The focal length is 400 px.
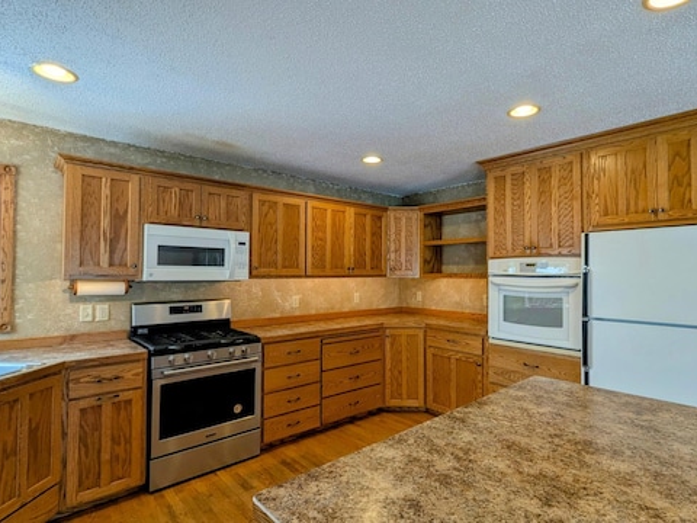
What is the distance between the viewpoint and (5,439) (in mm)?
2049

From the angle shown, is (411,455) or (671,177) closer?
(411,455)

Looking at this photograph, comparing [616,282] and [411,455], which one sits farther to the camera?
[616,282]

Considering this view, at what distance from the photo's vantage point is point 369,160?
11.1 feet

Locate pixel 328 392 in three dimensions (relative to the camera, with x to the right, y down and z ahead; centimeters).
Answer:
(-16, 116, 353)

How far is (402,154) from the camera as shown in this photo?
3201 millimetres

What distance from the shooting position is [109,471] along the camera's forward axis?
2472 mm

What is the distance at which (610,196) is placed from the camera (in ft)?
8.60

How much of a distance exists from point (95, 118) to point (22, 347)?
1.55m

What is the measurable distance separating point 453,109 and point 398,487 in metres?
2.05

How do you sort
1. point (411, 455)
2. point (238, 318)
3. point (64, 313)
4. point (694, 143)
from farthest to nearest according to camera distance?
point (238, 318) → point (64, 313) → point (694, 143) → point (411, 455)

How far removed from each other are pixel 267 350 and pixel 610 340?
8.00ft

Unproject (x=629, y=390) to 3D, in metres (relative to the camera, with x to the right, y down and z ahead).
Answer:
(1.76, 0.80, 2.40)

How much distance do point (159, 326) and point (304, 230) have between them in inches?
56.2

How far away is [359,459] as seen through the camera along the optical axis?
3.51 feet

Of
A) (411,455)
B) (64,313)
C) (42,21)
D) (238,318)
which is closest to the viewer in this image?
(411,455)

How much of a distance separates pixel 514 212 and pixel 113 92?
9.26ft

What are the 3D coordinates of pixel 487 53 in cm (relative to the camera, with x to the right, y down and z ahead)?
(61, -91, 171)

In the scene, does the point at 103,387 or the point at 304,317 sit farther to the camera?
the point at 304,317

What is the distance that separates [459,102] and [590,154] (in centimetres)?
121

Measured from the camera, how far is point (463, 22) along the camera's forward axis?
4.97ft

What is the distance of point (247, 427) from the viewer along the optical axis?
302 centimetres

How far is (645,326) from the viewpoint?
2361mm
